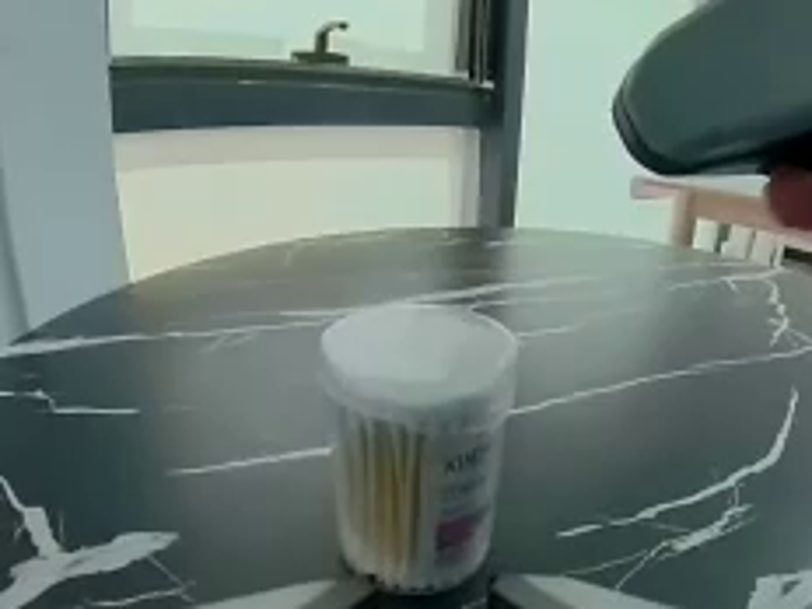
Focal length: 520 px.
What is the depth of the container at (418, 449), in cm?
14.2
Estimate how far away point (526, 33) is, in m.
1.120
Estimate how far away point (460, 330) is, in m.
0.157
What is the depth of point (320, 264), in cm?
49.5
